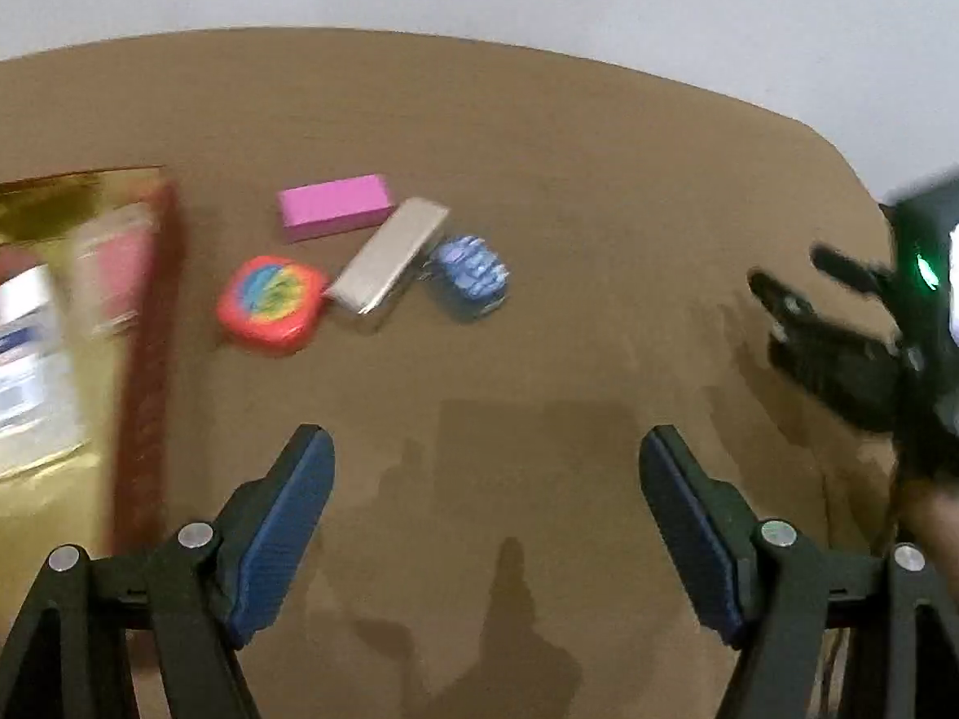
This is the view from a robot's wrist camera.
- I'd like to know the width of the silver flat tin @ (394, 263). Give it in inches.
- The width across the silver flat tin @ (394, 263) works out to 1.2 in.
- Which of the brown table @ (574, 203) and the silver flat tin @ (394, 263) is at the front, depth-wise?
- The brown table @ (574, 203) and the silver flat tin @ (394, 263) differ in depth, and the closer of them is the silver flat tin.
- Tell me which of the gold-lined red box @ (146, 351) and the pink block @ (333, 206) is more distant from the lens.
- Between the pink block @ (333, 206) and the gold-lined red box @ (146, 351), the one that lies farther from the camera is the pink block.
